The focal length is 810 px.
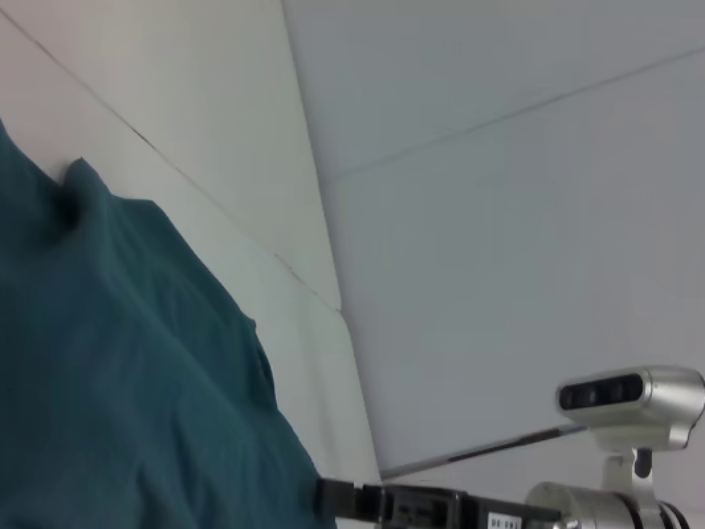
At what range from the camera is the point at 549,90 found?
98.2cm

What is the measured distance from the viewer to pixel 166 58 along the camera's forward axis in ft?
2.079

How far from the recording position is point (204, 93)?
2.300 ft

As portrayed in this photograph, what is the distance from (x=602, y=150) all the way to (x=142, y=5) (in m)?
0.558

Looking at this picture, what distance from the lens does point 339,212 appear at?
1029 mm

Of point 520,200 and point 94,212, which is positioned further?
point 520,200

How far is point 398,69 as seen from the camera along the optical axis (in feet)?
3.461

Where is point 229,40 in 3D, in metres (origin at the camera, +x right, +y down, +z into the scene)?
(-0.126, -0.231, 0.829)

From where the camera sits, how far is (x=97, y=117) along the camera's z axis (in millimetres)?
489

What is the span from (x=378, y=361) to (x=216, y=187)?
14.90 inches

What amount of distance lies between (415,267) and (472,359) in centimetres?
13.2

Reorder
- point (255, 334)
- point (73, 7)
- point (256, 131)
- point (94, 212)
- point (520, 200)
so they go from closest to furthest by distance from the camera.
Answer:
point (94, 212)
point (73, 7)
point (255, 334)
point (256, 131)
point (520, 200)

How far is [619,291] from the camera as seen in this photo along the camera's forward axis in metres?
0.897

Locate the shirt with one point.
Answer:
[72,382]

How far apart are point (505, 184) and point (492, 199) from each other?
0.023m

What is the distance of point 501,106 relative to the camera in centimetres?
99.6

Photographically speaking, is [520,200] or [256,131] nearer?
[256,131]

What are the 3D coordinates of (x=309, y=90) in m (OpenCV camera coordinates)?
(-0.058, -0.236, 1.089)
